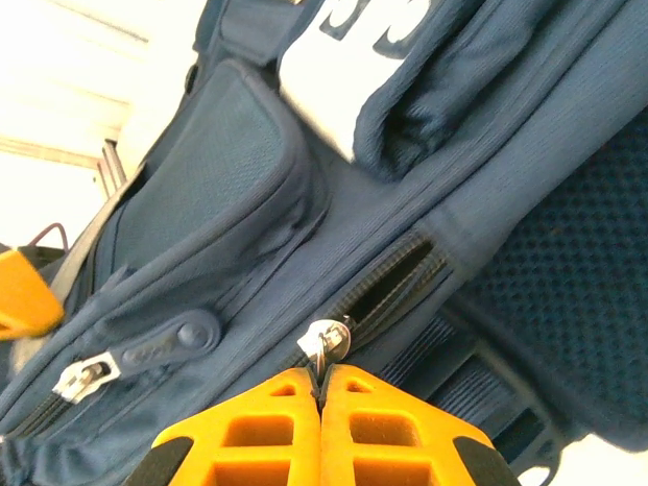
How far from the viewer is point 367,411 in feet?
0.234

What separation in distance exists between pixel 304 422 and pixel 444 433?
0.022 meters

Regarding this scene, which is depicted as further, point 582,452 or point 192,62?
point 192,62

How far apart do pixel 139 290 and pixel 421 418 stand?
0.089m

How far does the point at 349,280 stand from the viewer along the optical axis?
105 millimetres

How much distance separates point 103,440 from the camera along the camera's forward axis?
137 millimetres

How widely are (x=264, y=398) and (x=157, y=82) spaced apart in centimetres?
55.2

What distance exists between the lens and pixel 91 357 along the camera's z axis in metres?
0.125

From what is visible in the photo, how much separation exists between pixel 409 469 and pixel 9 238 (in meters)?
0.865

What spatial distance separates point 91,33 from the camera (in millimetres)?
575

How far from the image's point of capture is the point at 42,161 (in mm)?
654

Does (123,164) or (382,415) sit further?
(123,164)

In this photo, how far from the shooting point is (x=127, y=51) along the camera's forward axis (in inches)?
24.08

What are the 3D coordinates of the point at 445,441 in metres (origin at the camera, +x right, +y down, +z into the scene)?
(0.018, 0.030, 0.062)

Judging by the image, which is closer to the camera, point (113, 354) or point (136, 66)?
point (113, 354)

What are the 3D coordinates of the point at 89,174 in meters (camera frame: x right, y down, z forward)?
(-0.408, -0.119, 0.706)

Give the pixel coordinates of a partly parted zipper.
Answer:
[391,280]

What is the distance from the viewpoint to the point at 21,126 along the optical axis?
609 mm
